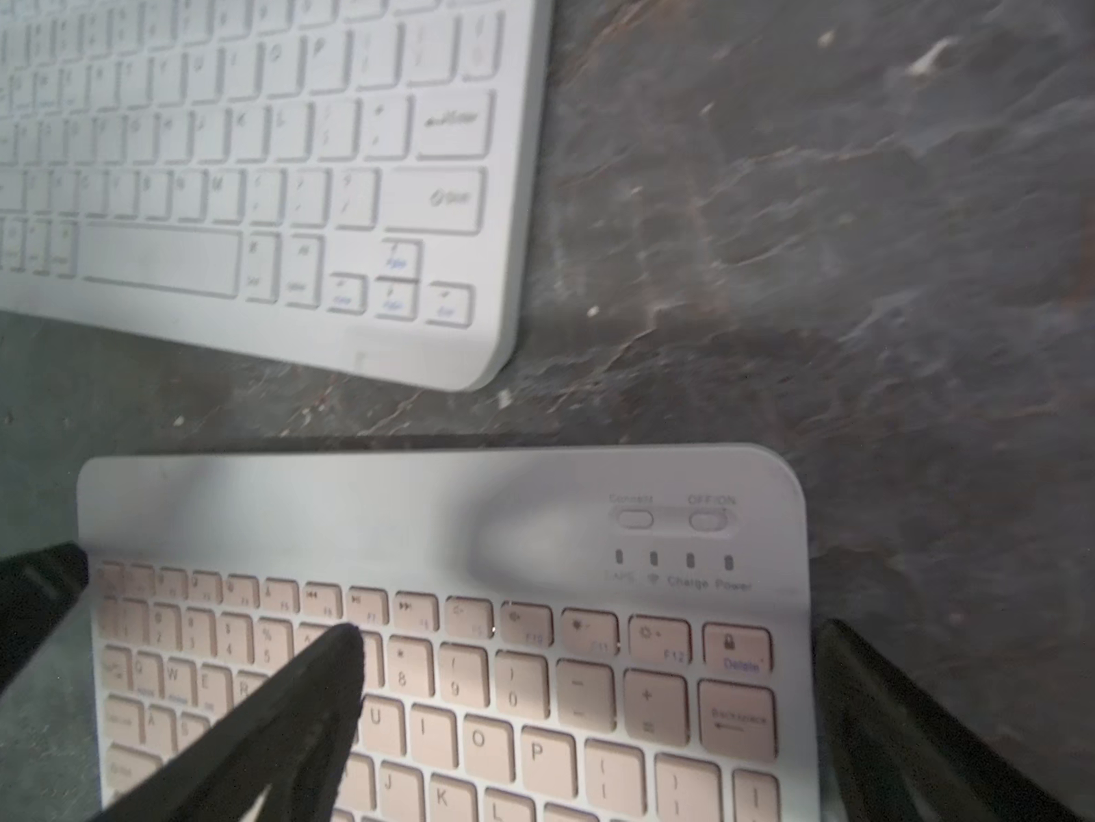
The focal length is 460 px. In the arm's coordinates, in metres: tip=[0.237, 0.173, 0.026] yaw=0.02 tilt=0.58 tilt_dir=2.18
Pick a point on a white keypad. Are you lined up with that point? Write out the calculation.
White keypad: at (226, 179)
Where the gripper would land: (613, 625)
Error right in the picture ~ -0.127 m
Error up in the picture ~ 0.116 m
Picture right, in the arm's axes = (cos(yaw), sin(yaw)) = (cos(0.02), sin(0.02)) = (1.000, 0.020)
Picture up, in the arm's axes = (-sin(yaw), cos(yaw)) = (-0.020, 1.000)
Move = error right * picture right + error up * picture up = -0.127 * (1.000, 0.020) + 0.116 * (-0.020, 1.000) = (-0.129, 0.113) m
Goal = tip + move = (0.237, 0.173) + (-0.129, 0.113) = (0.108, 0.286) m
Distance to move = sqrt((-0.129)**2 + 0.113**2) = 0.171 m
Lined up (within 0.02 m)? 0.171 >= 0.02, so no
